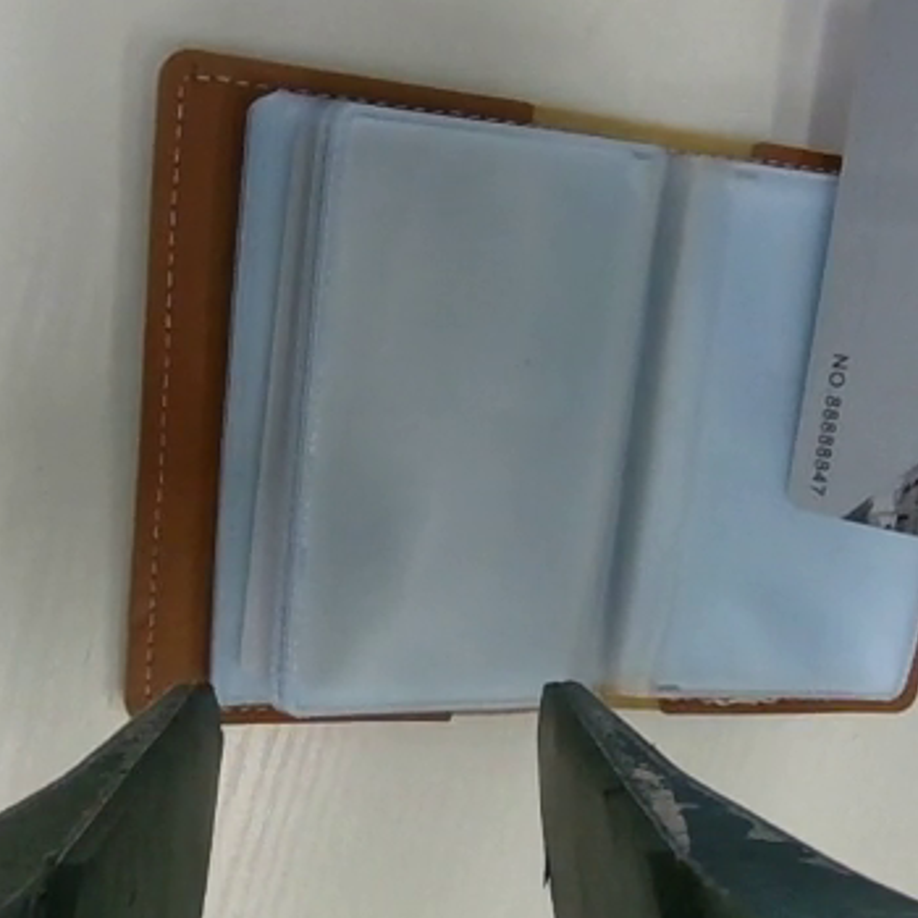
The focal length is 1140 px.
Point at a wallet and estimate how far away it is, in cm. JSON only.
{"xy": [483, 302], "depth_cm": 17.6}
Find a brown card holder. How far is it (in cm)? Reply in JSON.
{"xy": [205, 85], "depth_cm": 16.4}
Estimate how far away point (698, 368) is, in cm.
19.4
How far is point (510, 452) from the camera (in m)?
0.185
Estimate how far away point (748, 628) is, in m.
0.211
